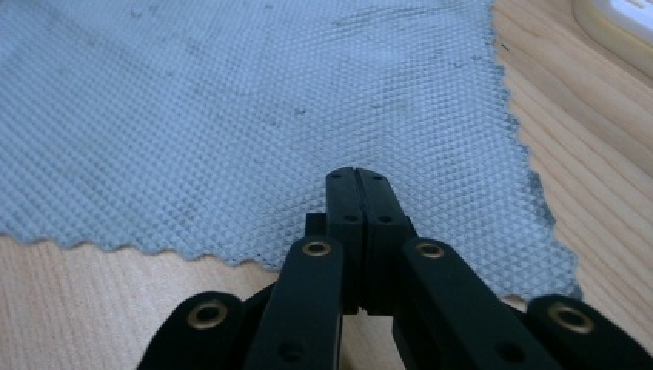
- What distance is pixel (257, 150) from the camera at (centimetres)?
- 11.2 centimetres
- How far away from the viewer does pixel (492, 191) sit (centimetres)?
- 11.9 centimetres
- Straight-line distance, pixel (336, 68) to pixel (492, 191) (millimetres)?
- 81 millimetres
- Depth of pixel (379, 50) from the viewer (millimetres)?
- 155 millimetres
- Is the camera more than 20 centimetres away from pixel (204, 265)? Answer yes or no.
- No
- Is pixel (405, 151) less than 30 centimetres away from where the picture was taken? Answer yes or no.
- Yes
